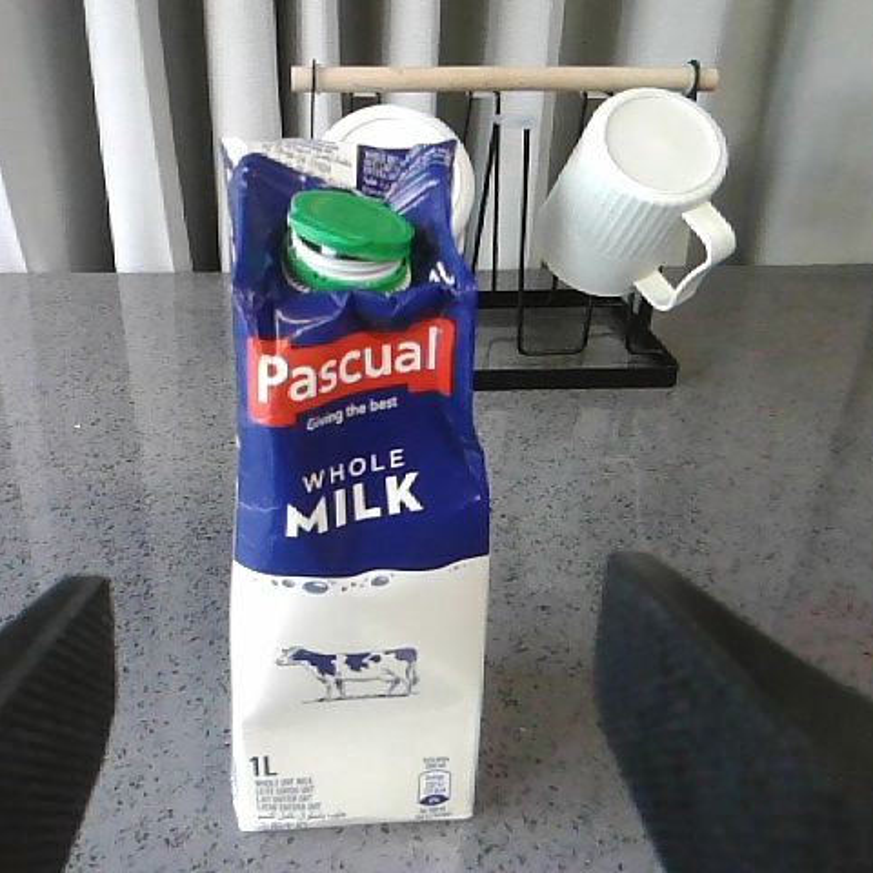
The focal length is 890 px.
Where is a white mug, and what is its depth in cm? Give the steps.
Pixel: (644, 168)
Endpoints: (600, 295), (703, 109)
Size in pixels = √((703 − 600)² + (295 − 109)²) = 213 px
Actual size ≈ 11.6 cm
Distance = focal length × actual size ÷ size in pixels = 890 × 11.6 ÷ 213 = 48.5 cm
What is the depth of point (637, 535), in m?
0.42
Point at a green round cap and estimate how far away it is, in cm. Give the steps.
Pixel: (359, 226)
Endpoints: (291, 204), (408, 243)
Size in pixels = √((408 − 291)² + (243 − 204)²) = 123 px
Actual size ≈ 2.9 cm
Distance = focal length × actual size ÷ size in pixels = 890 × 2.9 ÷ 123 = 21.0 cm
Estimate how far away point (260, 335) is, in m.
0.20
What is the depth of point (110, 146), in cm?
66.1
